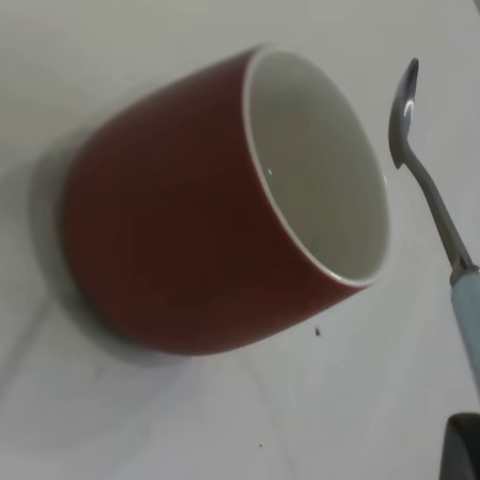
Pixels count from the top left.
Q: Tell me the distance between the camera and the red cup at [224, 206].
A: Looks like 219 mm.
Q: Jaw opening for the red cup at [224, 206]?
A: roughly 114 mm
